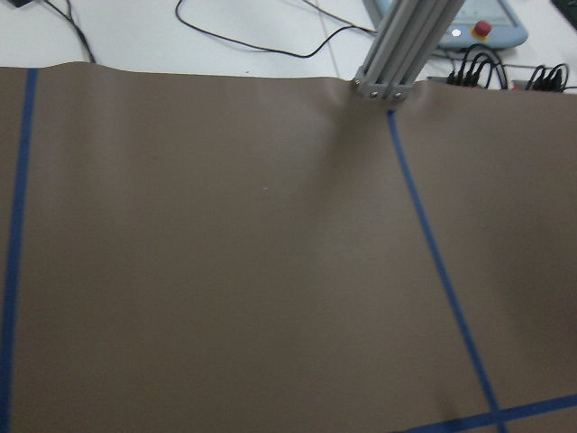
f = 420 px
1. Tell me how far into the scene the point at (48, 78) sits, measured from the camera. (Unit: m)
~0.438 m
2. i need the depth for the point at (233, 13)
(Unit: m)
~0.702 m
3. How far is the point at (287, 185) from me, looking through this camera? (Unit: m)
~0.444 m
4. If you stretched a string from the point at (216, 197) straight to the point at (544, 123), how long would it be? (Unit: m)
~0.471 m
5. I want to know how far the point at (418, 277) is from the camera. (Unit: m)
~0.428 m
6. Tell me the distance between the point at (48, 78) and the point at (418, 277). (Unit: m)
~0.438 m
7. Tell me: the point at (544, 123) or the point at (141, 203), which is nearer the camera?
The point at (141, 203)
